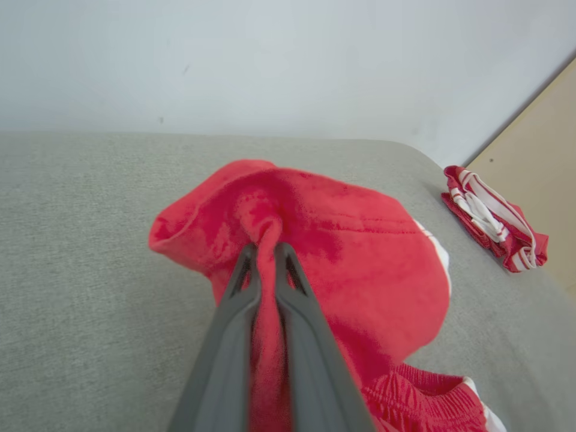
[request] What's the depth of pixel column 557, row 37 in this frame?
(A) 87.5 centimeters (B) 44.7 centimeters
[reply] A
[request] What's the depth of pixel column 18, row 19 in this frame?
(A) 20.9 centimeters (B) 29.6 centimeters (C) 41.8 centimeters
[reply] B
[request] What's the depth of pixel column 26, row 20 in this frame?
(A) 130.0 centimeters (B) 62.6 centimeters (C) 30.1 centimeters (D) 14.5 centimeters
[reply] C
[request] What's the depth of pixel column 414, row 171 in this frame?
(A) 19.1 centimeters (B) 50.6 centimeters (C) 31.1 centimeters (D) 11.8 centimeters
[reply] B
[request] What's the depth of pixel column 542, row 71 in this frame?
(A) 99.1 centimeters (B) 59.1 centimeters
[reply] A
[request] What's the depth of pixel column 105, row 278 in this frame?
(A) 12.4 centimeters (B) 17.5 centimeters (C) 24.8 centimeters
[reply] B
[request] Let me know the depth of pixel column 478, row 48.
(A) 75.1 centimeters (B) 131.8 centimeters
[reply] A
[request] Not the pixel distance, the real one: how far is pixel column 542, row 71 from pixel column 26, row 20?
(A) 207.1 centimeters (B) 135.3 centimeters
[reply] B
